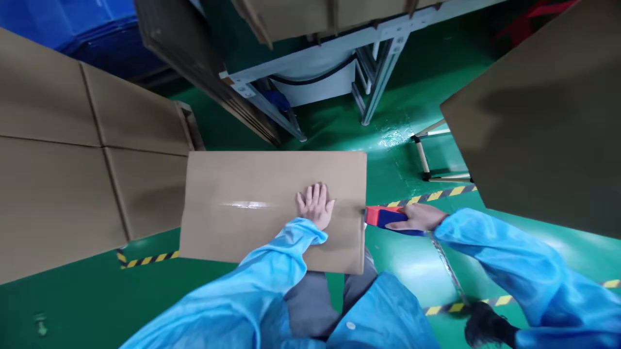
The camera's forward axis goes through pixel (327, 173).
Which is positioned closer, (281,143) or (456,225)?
(456,225)

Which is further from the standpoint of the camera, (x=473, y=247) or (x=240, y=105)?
(x=240, y=105)

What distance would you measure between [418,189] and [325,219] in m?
0.900

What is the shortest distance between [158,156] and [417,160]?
2.099 metres

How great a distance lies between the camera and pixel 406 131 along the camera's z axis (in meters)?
1.071

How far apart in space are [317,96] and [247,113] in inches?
19.93

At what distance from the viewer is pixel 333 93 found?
95.0cm

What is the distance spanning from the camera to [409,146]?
3.420 ft

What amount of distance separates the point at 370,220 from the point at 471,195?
1.015 metres

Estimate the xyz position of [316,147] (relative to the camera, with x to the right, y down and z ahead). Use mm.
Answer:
(-87, -263, 1185)

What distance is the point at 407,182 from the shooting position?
3.462 ft

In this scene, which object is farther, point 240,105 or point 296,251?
point 240,105

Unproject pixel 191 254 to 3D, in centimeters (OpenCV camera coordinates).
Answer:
(-49.5, 39.4, 56.5)

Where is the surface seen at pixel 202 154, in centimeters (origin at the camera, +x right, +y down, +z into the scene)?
(-42.7, -8.4, 52.6)

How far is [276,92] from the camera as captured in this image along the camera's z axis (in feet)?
2.497

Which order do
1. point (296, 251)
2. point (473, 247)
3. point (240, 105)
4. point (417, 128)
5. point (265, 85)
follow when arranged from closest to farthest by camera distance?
point (473, 247), point (296, 251), point (240, 105), point (265, 85), point (417, 128)

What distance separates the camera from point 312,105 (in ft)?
3.460

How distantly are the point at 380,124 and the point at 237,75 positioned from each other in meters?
0.912

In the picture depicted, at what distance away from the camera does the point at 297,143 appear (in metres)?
1.143

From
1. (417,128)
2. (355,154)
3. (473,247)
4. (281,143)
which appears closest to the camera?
(473,247)

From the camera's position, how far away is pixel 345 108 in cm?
105.2

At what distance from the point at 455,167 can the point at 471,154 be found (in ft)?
2.020

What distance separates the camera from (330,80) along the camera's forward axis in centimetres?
88.7
